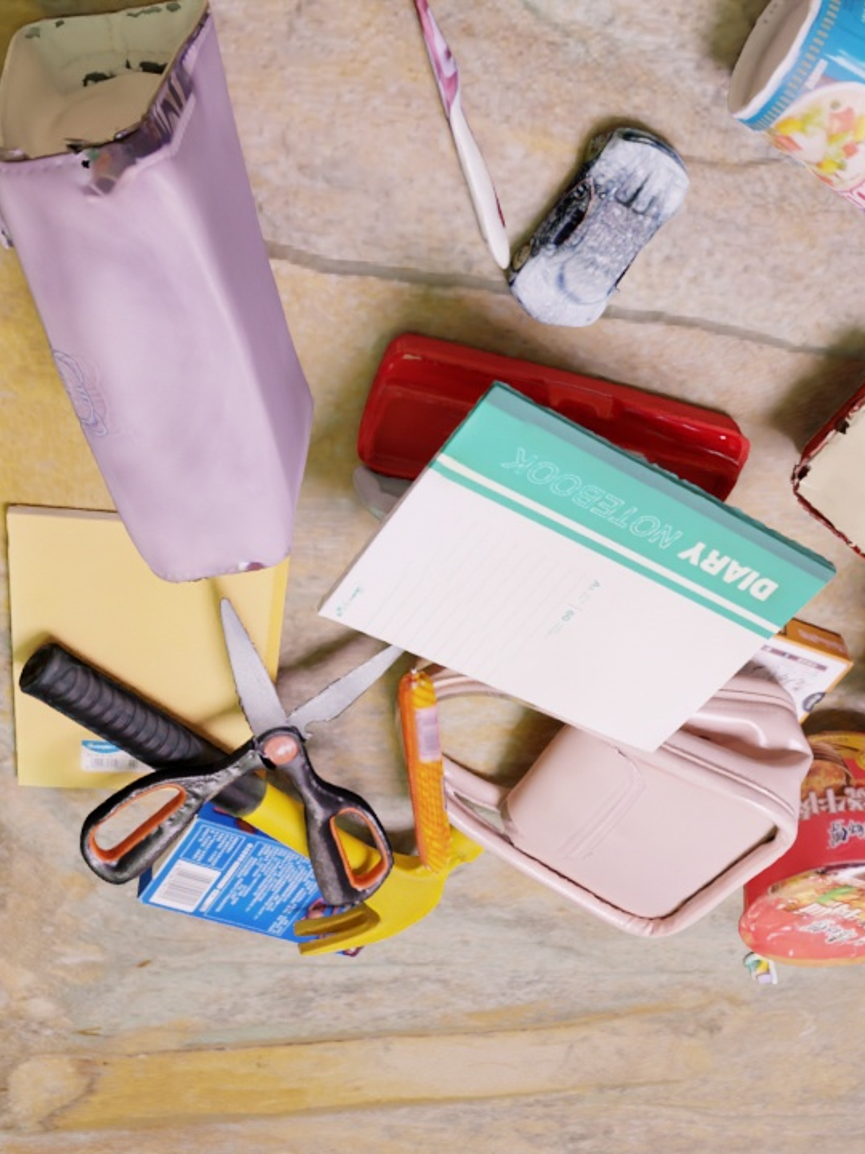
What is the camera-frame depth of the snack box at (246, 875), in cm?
95.1
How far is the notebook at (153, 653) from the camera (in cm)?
82.8
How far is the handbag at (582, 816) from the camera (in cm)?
87.8
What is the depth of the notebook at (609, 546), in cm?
71.2
